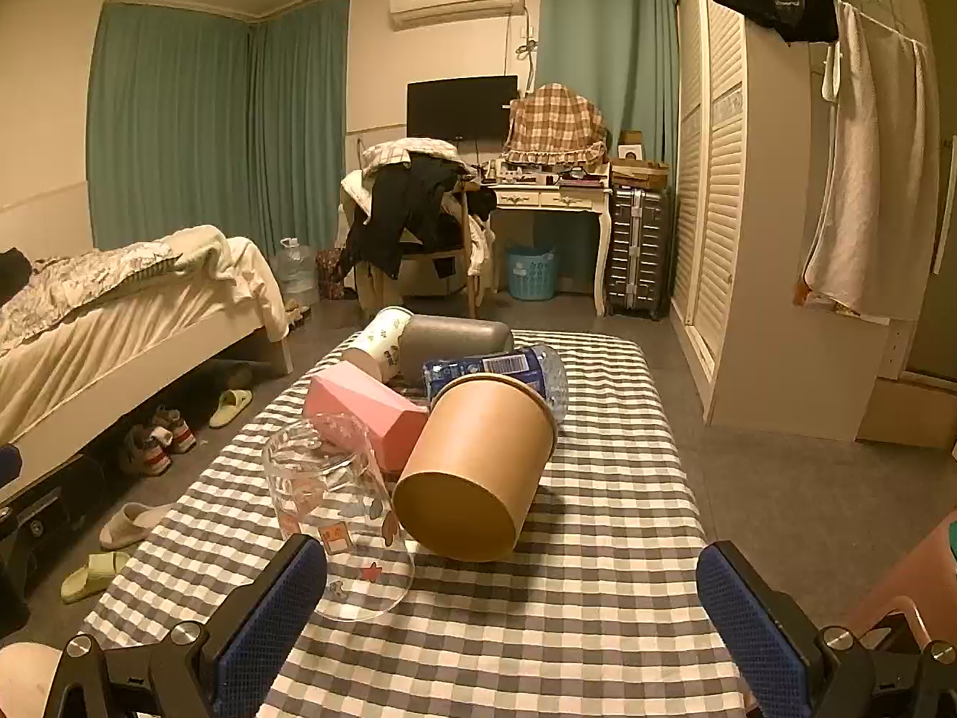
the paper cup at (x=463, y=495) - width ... 7.2 centimeters.
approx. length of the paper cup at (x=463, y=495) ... 11.6 centimeters.
